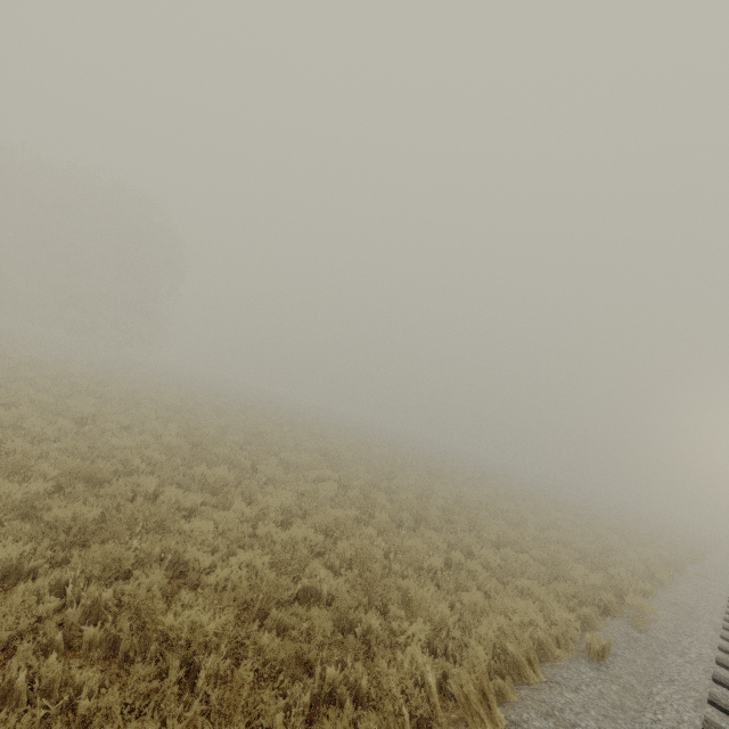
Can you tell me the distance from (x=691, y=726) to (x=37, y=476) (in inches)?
403

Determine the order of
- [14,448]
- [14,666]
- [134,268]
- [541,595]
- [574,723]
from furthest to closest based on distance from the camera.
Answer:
[134,268] → [541,595] → [14,448] → [574,723] → [14,666]

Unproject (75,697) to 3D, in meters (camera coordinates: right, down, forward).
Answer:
(-2.57, 2.96, 3.24)

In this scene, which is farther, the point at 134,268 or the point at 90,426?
the point at 134,268

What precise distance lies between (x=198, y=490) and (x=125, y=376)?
17.9m

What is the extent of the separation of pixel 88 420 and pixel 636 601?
14319mm

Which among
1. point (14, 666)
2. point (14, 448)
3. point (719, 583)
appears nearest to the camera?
point (14, 666)

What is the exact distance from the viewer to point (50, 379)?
47.7 ft

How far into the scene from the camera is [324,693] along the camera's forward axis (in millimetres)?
4016

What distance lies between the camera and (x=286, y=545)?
22.3 ft

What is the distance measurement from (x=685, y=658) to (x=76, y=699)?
363 inches

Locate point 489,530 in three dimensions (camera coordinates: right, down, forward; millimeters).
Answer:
(4122, 5478, 12047)

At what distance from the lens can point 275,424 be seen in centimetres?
2155

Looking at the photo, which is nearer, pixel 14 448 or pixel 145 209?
pixel 14 448

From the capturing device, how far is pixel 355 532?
7984 millimetres

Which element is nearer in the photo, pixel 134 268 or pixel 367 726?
pixel 367 726

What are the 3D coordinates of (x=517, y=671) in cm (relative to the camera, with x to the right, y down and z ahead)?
(209, 419, 498)

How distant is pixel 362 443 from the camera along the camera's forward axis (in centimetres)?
2605

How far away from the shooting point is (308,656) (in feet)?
12.9

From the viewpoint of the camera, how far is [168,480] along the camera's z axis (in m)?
8.12

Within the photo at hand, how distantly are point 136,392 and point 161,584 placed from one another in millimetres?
15268
